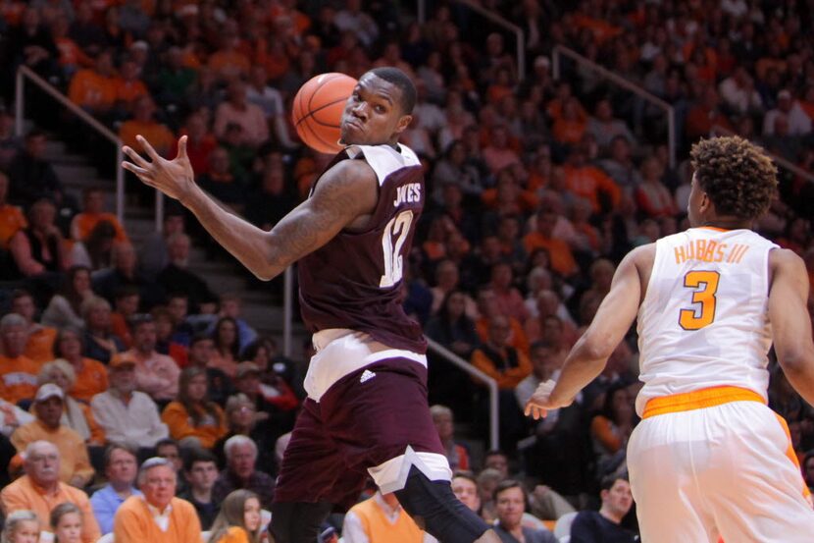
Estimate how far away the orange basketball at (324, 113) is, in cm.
602.3
